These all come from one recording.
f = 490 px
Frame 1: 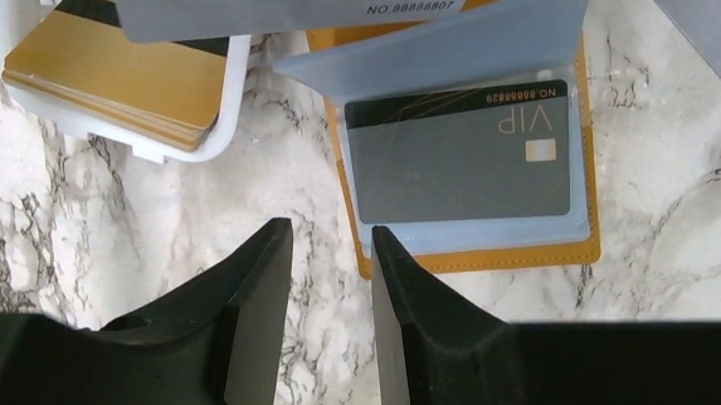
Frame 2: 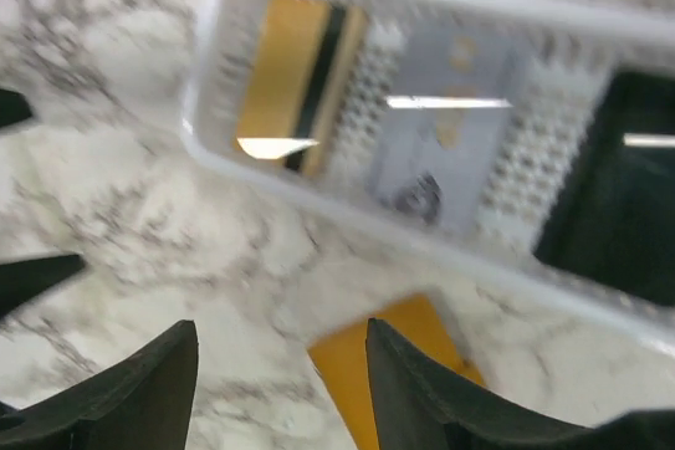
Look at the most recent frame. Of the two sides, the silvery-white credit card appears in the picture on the right.
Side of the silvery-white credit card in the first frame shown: right.
